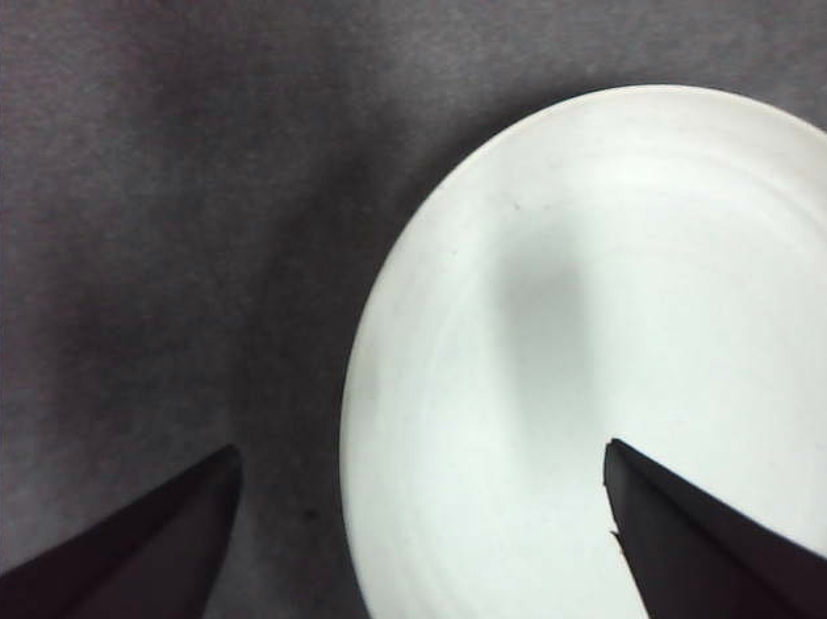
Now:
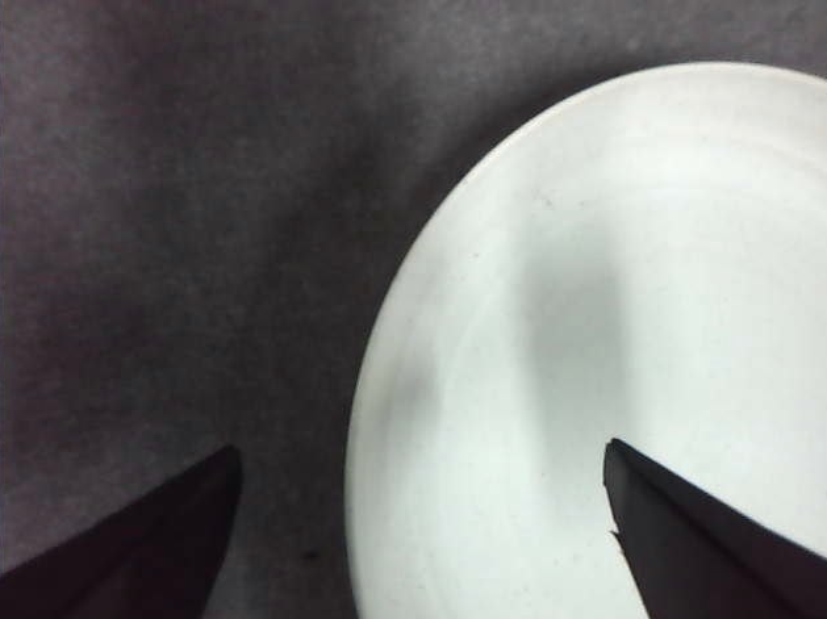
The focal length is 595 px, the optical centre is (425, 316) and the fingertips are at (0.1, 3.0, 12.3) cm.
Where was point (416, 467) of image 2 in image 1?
[403, 437]
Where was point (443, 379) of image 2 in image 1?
[426, 359]
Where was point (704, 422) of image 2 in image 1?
[658, 402]
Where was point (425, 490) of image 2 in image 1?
[411, 458]
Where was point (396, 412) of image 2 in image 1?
[384, 388]
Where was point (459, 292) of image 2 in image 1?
[439, 283]
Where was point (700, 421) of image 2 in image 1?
[655, 401]
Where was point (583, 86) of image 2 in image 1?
[548, 105]
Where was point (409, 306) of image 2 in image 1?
[395, 294]
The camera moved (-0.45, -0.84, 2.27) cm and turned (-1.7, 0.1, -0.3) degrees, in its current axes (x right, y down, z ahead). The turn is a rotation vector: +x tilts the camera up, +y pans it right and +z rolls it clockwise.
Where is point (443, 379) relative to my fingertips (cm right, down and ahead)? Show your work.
In image 1: (426, 359)
Lens distortion: small
With the camera's turn undone = (426, 359) rotated by (1.7, -0.1, 0.3) degrees = (425, 341)
Shift in y = 341 - 379 = -38 px
Pixels from centre = 341 - 316 = 25 px
Depth = (focal length · move down - pixels from centre · move ahead) / shift = (595 · (-0.84) - 25 · 2.27) / (-38) = (-499.8 - 56.75) / (-38) = -556.55 / (-38) = 14.6 cm
Right of the camera = (x - centre x) · depth / focal length = (443 - 425) · 14.6 / 595 = 0.4 cm
Down from the camera = (y - centre y) · depth / focal length = (379 - 316) · 14.6 / 595 = 1.5 cm
Offset = (right, down, depth) - fingertips = (0.4, 1.5, 14.6) - (0.1, 3.0, 12.3) = (0.3, -1.5, 2.3) cm
Between the fingers? no
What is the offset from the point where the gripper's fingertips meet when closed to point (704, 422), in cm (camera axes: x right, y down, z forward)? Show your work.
In image 1: (658, 402)
Lens distortion: small
With the camera's turn undone = (658, 402) rotated by (1.7, -0.1, 0.3) degrees = (656, 385)
Shift in x = 656 - 704 = -48 px
Pixels from centre = 656 - 425 = 231 px
Depth = (focal length · move right - pixels from centre · move ahead) / shift = (595 · (-0.45) - 231 · 2.27) / (-48) = (-267.75 - 524.37) / (-48) = -792.12 / (-48) = 16.5 cm
Right of the camera = (x - centre x) · depth / focal length = (704 - 425) · 16.5 / 595 = 7.7 cm
Down from the camera = (y - centre y) · depth / focal length = (422 - 316) · 16.5 / 595 = 2.9 cm
Offset = (right, down, depth) - fingertips = (7.7, 2.9, 16.5) - (0.1, 3.0, 12.3) = (7.6, -0.1, 4.2) cm
Between the fingers? no
